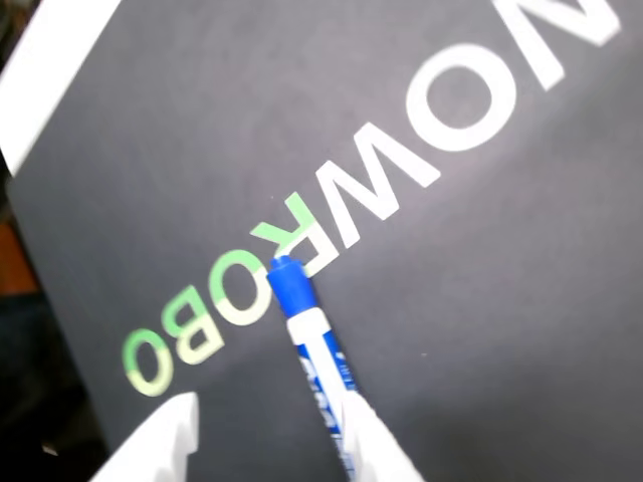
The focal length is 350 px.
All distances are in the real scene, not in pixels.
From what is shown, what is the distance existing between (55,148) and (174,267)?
0.464ft

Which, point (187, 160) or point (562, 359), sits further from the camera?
point (187, 160)

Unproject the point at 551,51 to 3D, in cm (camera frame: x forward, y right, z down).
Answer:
(12.6, 8.4, -7.1)

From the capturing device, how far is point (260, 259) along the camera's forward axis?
18.1 centimetres

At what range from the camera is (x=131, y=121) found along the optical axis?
0.716 feet

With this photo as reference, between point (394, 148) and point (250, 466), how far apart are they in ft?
0.577

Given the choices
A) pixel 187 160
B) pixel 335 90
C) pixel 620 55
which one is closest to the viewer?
pixel 620 55

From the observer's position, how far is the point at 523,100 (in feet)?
0.427

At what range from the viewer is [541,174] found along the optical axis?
12.9 cm

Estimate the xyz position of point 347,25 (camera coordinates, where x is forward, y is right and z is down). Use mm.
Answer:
(158, 12, -100)

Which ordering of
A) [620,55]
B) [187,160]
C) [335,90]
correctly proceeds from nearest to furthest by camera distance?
[620,55] < [335,90] < [187,160]

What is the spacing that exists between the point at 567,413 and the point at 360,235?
0.103 metres

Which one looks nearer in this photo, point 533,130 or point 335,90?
point 533,130

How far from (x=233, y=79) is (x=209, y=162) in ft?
0.148

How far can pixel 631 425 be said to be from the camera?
12.0 centimetres

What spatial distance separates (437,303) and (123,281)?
19.1 cm

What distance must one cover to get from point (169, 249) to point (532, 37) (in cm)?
20.1

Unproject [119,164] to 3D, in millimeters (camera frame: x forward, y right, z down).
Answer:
(224, -128, -52)

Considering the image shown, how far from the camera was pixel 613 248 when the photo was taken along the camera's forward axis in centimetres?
12.1

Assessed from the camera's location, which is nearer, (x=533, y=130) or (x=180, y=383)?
(x=533, y=130)

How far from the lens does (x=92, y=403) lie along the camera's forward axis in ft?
0.778

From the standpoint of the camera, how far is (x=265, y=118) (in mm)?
178

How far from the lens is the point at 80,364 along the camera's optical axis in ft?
0.792
